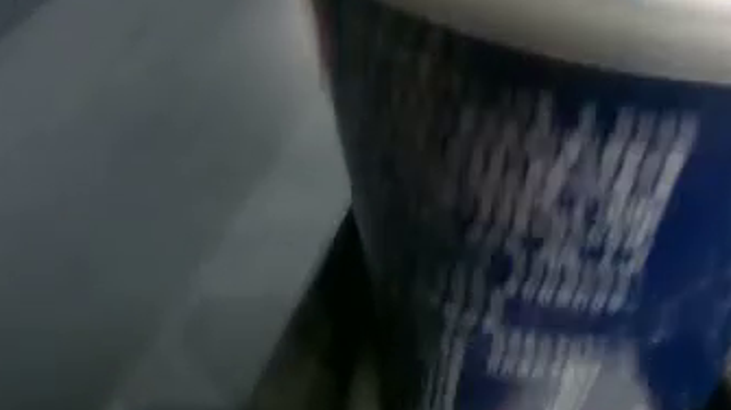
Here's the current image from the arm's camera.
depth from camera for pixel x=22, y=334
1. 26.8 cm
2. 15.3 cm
1.
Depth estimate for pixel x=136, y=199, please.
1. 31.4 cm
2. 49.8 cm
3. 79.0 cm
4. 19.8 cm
1.
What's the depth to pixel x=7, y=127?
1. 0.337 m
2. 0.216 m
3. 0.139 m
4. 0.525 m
1.
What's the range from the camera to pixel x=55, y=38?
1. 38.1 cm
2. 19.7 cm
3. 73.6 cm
1.
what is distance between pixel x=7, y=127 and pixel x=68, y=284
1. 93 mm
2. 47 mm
1.
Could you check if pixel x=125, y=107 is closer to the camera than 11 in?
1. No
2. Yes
1.
